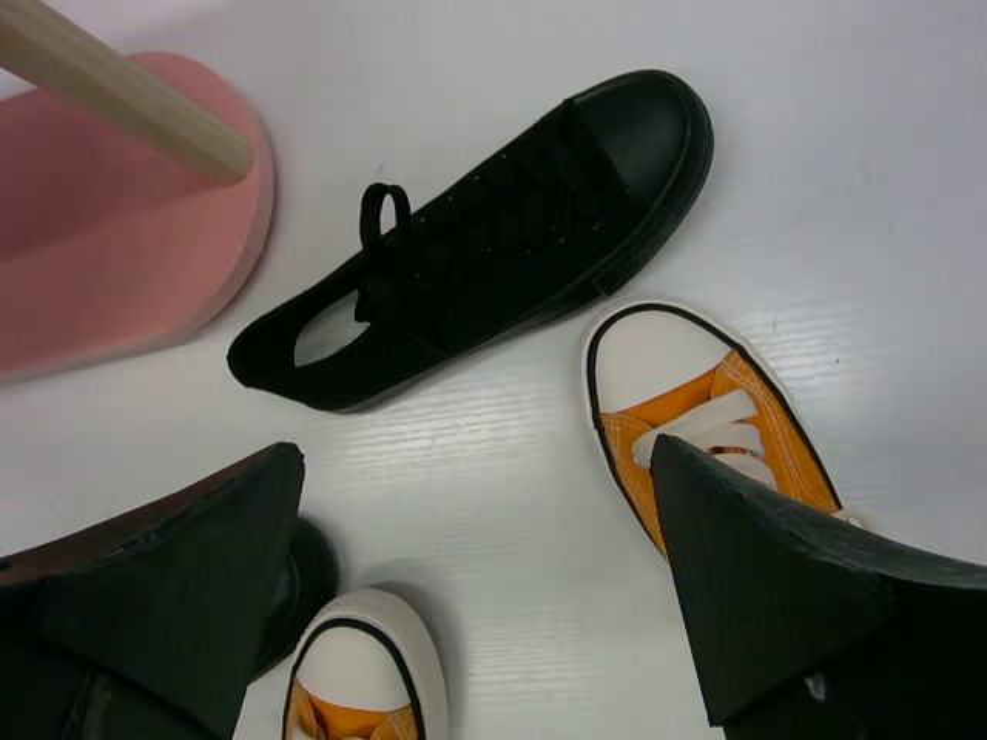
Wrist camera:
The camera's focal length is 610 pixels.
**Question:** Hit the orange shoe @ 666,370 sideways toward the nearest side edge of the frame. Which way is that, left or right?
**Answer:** right

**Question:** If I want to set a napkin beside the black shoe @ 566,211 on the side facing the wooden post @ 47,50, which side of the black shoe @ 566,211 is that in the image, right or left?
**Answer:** left

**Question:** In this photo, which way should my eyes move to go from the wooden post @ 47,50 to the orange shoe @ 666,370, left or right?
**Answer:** right

